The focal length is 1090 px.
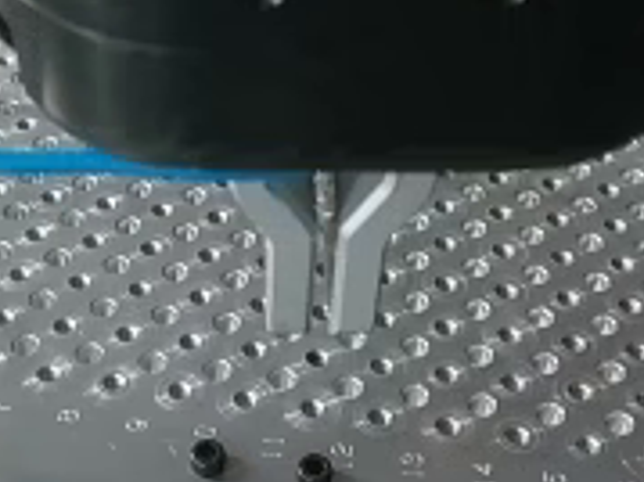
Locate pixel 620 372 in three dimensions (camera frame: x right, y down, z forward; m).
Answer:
(0.093, 0.041, 0.351)

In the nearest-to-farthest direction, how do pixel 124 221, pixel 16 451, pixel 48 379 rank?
pixel 16 451, pixel 48 379, pixel 124 221

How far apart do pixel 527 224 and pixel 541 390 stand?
0.077m

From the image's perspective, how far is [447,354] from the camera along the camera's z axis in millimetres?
348

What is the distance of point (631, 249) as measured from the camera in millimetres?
393

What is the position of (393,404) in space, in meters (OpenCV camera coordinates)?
(0.021, 0.049, 0.330)

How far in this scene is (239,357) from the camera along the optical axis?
1.106ft

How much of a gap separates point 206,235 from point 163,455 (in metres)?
0.094

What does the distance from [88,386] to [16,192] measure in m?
0.095

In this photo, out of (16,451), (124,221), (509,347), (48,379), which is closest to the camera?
(16,451)

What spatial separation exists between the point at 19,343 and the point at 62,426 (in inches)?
1.47

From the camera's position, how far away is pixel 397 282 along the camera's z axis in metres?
0.369

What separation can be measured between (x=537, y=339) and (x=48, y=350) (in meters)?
0.155

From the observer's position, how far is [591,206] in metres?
0.409

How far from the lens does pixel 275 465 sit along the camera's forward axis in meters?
0.309

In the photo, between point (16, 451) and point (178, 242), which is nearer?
point (16, 451)

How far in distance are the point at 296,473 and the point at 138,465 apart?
44 millimetres

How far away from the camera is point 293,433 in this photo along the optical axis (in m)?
0.318

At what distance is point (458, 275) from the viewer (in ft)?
1.227

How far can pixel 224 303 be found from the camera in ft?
1.160

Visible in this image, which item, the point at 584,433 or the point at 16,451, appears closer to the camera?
the point at 16,451

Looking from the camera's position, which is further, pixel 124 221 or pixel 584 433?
pixel 124 221

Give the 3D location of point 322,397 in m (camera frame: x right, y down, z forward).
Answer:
(0.000, 0.047, 0.329)
